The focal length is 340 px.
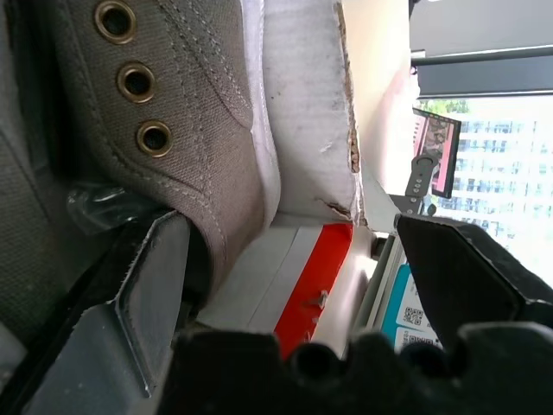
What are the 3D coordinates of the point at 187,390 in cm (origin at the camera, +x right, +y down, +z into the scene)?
(-1.1, 2.4, 4.4)

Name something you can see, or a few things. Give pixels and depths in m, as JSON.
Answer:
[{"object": "shoe", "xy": [156, 104], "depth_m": 0.077}]

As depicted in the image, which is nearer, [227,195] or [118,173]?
[118,173]

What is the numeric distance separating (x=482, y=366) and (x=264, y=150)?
9.4 cm

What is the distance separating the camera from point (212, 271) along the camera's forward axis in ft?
0.356

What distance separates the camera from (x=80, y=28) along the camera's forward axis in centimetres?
6.5

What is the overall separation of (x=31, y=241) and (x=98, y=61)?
0.039 meters

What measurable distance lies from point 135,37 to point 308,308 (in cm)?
9.6

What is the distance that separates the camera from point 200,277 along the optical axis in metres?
0.109

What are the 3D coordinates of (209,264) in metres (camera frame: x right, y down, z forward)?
(-0.019, 0.017, 0.105)

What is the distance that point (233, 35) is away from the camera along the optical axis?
9.2 centimetres

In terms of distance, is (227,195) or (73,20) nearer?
(73,20)

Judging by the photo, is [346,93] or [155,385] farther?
[346,93]

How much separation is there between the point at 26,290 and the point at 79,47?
4.9cm

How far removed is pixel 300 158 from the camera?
5.23 inches

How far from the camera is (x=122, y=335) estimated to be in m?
0.060

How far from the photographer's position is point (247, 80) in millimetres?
105

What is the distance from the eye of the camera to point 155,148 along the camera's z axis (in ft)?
0.263
